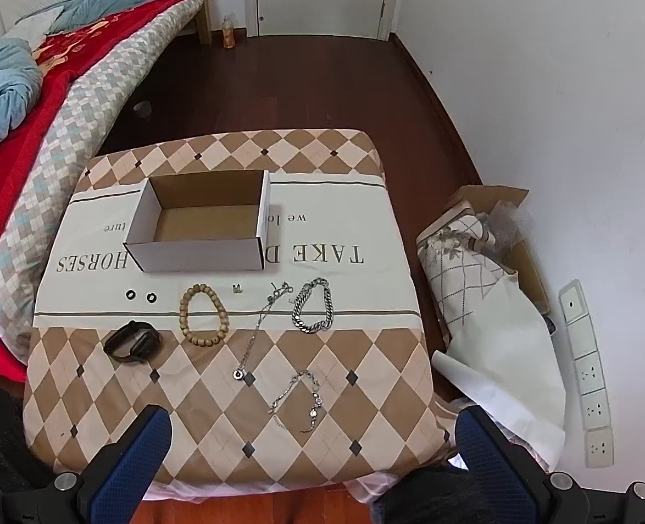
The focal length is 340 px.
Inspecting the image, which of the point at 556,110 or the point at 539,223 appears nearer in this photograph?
the point at 556,110

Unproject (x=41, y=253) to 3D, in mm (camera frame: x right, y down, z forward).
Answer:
(-535, -40, 486)

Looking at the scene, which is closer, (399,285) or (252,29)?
(399,285)

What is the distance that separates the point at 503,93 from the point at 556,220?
0.49 m

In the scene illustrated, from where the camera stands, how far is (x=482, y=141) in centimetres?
109.9

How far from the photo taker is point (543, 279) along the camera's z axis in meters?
0.79

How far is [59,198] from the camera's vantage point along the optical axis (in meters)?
0.54

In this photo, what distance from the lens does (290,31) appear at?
74.34 inches

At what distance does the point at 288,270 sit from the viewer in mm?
448

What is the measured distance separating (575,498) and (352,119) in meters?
1.51

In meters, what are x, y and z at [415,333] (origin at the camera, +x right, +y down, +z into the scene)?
(0.119, 0.089, 0.414)

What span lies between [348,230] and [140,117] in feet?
4.63

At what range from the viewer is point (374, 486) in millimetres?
349

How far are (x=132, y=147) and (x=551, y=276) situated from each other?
5.212 feet

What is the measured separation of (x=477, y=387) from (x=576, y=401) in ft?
0.96

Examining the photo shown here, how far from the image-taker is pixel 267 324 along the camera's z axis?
0.41m

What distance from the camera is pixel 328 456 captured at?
0.33 m

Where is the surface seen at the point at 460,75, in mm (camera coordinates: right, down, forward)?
(573, -802, 1187)

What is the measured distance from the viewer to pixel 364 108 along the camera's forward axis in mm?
1444

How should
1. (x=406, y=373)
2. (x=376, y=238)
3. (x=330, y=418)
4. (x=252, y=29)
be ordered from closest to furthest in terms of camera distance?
(x=330, y=418) → (x=406, y=373) → (x=376, y=238) → (x=252, y=29)

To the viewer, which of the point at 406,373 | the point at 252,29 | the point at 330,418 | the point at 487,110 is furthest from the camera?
the point at 252,29

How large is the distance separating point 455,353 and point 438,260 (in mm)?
224

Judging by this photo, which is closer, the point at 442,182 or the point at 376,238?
the point at 376,238
